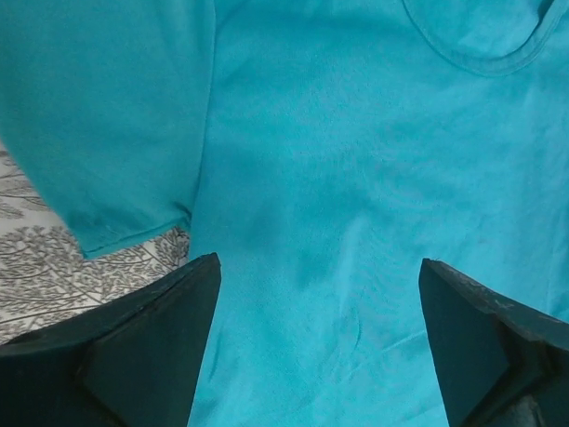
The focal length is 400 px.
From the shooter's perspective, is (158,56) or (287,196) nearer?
(158,56)

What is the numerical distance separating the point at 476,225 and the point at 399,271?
0.276ft

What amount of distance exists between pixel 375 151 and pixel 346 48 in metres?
0.07

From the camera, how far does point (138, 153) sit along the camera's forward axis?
19.6cm

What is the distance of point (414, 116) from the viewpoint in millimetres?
270

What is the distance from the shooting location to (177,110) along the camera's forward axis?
0.20 metres

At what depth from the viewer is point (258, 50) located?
0.22 meters

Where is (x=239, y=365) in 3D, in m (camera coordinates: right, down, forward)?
(-0.025, 0.086, 0.229)

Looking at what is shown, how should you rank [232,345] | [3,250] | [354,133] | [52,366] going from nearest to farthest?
[52,366] → [3,250] → [232,345] → [354,133]

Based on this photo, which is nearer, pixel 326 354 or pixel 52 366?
pixel 52 366

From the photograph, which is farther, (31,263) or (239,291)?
(239,291)

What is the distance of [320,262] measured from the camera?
248 millimetres

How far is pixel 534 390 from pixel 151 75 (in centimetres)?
19.4

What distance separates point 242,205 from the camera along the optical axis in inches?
8.79

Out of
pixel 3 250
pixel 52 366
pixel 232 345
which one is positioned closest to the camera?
pixel 52 366

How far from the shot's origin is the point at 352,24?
0.24m

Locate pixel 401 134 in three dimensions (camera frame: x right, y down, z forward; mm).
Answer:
(80, -54, 266)

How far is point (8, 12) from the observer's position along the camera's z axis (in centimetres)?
17.4

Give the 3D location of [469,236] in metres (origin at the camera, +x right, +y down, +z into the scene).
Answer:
(0.147, 0.018, 0.304)

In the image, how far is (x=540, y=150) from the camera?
328 millimetres

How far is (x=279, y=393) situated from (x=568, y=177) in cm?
32.3

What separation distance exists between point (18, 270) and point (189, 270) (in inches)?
4.12

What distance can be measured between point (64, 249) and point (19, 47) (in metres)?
0.09
